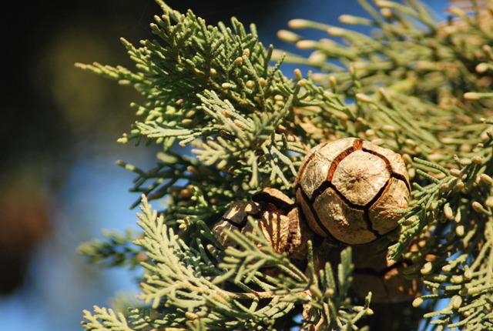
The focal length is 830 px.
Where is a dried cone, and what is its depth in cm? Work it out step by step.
Location: (353, 190)
Edge pixels: (296, 185), (409, 195)
Apparent span = √((409 - 296)² + (195 - 185)²) = 113 px
Real span ≈ 2.9 cm
Depth = focal length · real span / apparent span = 830 · 2.9 / 113 = 21.3 cm
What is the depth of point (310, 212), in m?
0.219
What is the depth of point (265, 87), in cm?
23.0
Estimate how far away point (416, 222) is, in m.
0.211
